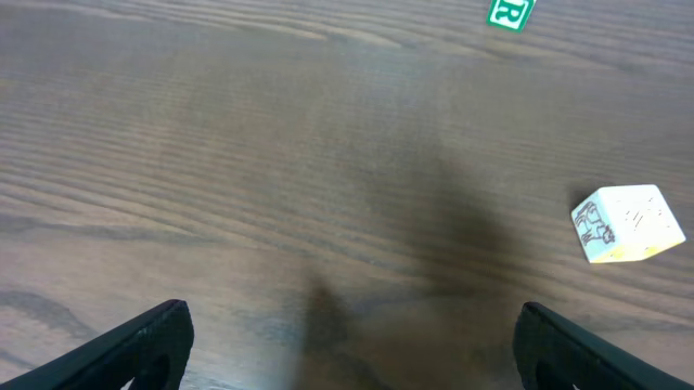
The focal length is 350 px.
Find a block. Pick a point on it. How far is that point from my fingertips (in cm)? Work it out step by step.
Where the fingertips would meet: pixel (345, 320), depth ≈ 9.5 cm
Block: pixel (625, 222), depth ≈ 16.7 cm
Ahead = object depth − fingertip depth = 16.7 − 9.5 = 7.2 cm
Right of the fingertips ≈ 13.4 cm
Down from the fingertips ≈ -2.1 cm
Distance = √(ahead² + right² + down²) = √(7.2² + 13.4² + (-2.1)²) = 15.4 cm
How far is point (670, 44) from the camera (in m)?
0.27
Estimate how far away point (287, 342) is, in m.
0.17
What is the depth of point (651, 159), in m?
0.22
